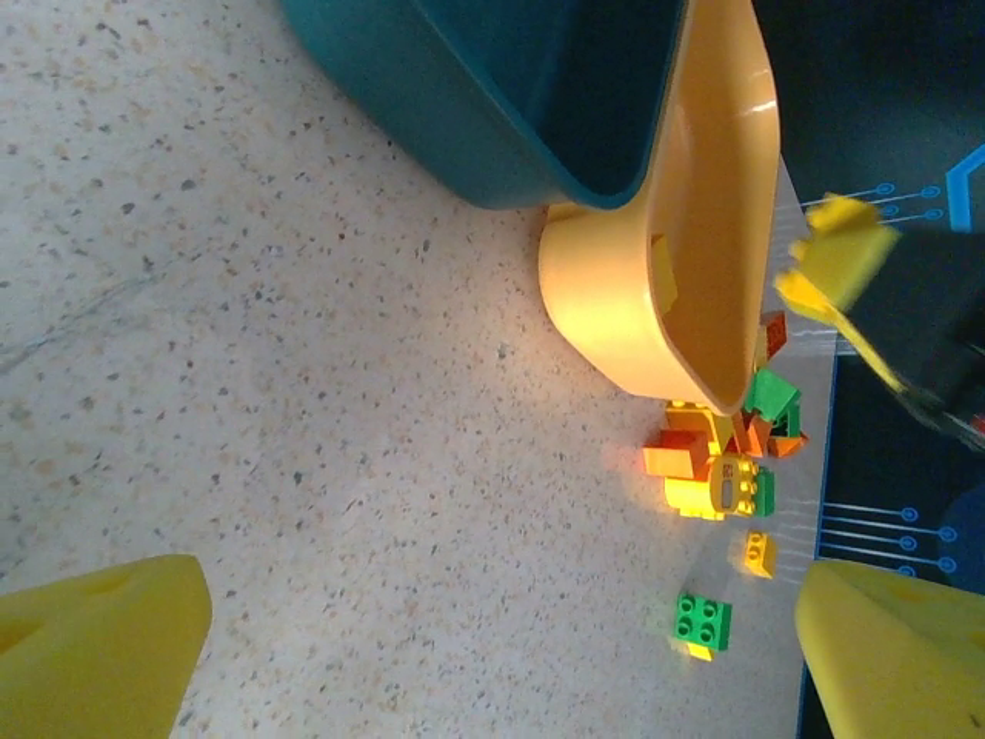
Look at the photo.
The green brick width? Round it. Spell it out.
three centimetres
